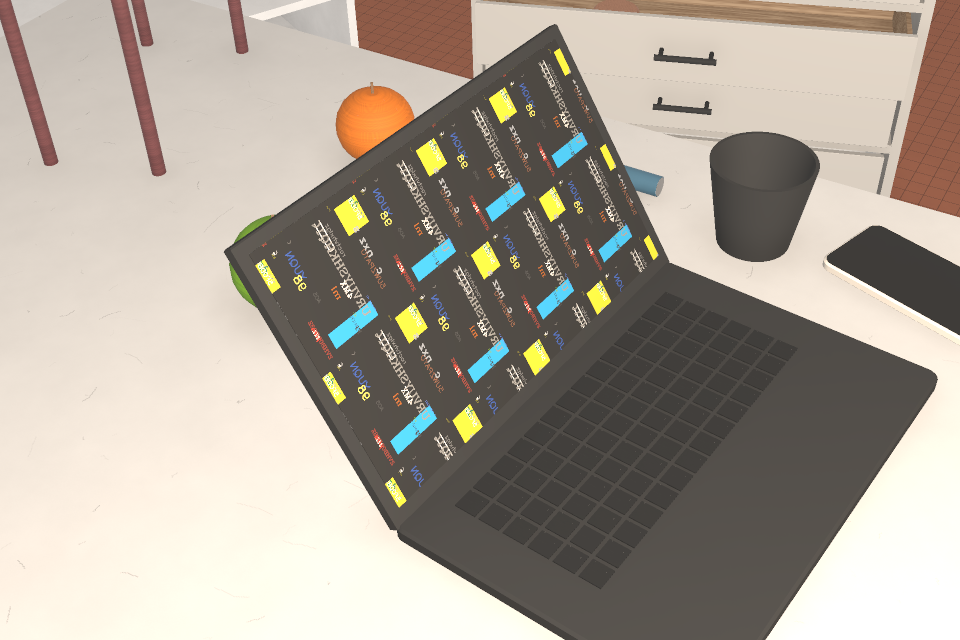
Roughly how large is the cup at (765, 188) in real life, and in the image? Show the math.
Real size ≈ 10.5 cm
Edges: (765, 132), (765, 261)
Size in pixels = 261 - 132 = 129 px
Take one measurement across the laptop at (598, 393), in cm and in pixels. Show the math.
Real size ≈ 38.0 cm
Edges: (350, 164), (803, 582)
Size in pixels = √((803 - 350)² + (582 - 164)²) = 616 px
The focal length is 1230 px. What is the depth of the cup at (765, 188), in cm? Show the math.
Depth = focal length · real size / size in pixels = 1230 · 10.5 / 129 = 100.1 cm
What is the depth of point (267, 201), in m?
1.073
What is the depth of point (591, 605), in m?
0.731
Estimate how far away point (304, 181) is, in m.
1.094
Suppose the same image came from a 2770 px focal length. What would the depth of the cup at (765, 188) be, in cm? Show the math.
Depth = focal length · real size / size in pixels = 2770 · 10.5 / 129 = 225.5 cm
